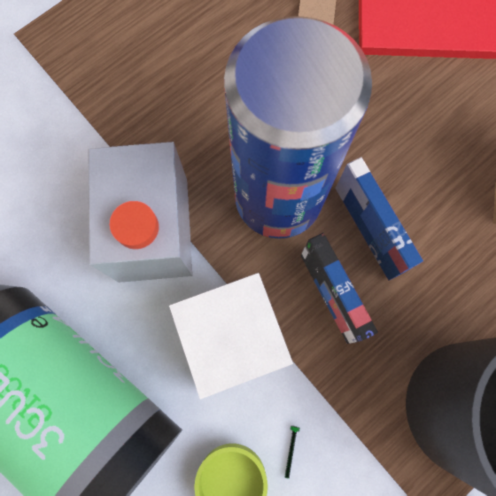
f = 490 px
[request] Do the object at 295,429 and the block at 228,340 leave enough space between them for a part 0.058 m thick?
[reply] No.
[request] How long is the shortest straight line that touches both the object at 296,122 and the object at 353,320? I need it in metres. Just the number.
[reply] 0.012
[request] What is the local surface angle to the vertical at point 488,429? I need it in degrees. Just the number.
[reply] 90
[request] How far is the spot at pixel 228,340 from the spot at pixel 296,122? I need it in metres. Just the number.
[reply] 0.114
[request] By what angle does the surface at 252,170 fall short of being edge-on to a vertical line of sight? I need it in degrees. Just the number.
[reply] 0
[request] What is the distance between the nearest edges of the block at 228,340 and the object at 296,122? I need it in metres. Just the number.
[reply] 0.030
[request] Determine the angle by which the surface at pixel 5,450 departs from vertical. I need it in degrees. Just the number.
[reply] 61
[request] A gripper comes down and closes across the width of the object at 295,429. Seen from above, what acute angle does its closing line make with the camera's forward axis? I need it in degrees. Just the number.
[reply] 79
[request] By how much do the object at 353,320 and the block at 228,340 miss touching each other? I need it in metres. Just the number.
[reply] 0.032
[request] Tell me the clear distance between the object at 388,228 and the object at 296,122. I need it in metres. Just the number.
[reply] 0.009
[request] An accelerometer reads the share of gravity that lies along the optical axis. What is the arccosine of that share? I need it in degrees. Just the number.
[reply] 13
